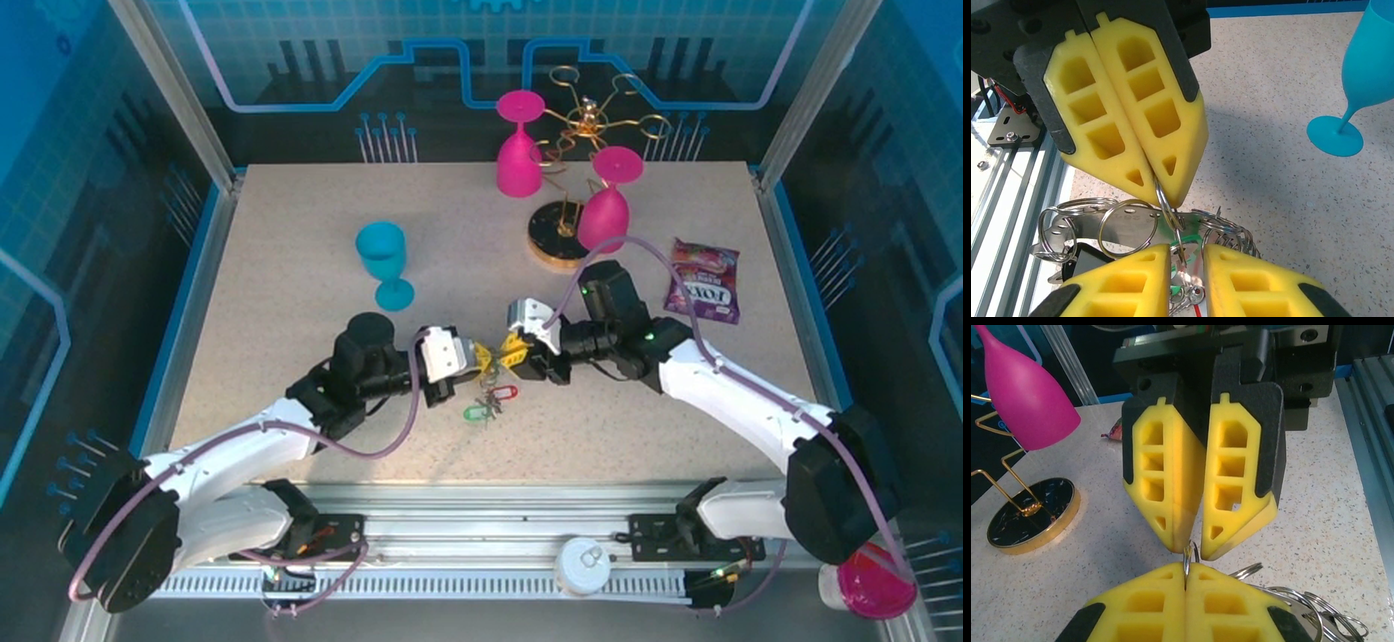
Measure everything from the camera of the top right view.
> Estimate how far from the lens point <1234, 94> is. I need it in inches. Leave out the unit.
16.2
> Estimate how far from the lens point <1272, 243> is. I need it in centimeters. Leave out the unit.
27.1
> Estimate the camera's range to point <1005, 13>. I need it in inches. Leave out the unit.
3.4
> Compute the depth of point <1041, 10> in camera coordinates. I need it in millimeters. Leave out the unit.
88
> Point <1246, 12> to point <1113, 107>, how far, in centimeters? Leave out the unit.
63.0
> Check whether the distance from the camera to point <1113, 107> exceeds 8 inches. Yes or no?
No.
